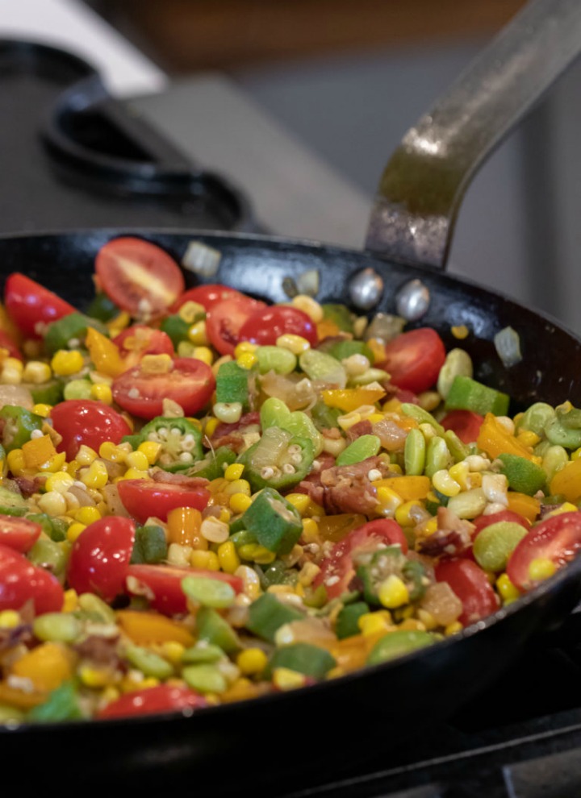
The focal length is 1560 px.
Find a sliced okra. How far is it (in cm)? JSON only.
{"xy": [277, 460], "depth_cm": 43.9}
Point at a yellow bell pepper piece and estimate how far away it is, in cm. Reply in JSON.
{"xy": [153, 628], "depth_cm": 36.9}
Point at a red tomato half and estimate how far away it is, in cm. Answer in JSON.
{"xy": [169, 584], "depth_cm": 37.6}
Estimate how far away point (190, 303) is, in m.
0.51
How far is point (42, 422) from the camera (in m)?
0.45
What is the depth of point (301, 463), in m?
0.44
